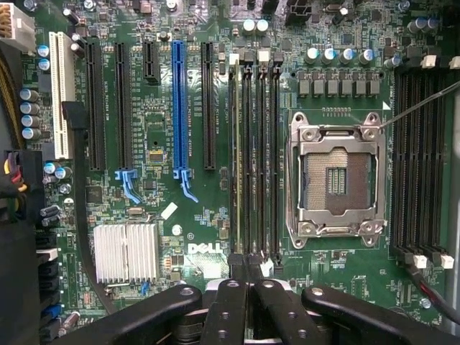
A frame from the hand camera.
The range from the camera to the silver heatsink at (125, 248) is 208 mm.
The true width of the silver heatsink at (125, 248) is 45 mm.
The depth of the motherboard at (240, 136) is 210 mm.
